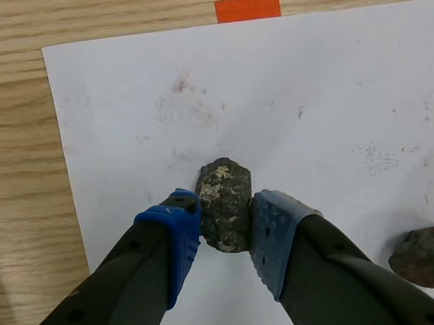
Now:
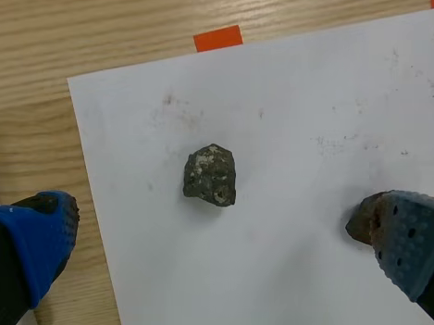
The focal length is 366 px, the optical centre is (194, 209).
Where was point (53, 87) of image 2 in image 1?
[19, 63]
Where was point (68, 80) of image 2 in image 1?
[44, 50]
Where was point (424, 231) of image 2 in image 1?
on the gripper
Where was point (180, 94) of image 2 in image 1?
[193, 82]
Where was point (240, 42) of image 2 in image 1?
[277, 13]
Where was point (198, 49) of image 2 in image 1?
[220, 20]
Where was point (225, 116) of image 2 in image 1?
[251, 114]
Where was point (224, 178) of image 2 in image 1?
moved
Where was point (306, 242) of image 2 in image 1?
hidden
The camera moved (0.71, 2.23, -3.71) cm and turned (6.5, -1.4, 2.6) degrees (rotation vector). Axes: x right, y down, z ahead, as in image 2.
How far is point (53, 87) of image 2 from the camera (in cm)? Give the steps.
Match in image 1: (19, 63)
Lens distortion: small
Corrected for the turn = (19, 63) rotated by (-6.5, 1.4, -2.6) degrees = (31, 118)
Shift in y = 118 - 87 = 31 px
Pixels from centre = 118 - 209 = -91 px
Depth = (focal length × move down - pixels from centre × move ahead) / shift = (366 × 2.23 - (-91) × (-3.71)) / 31 = (816.18 - 337.61) / 31 = 478.57 / 31 = 15.4 cm
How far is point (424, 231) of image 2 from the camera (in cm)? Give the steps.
Match in image 1: it moves with the camera, so can't triangulate
Depth ≈ 8.7 cm
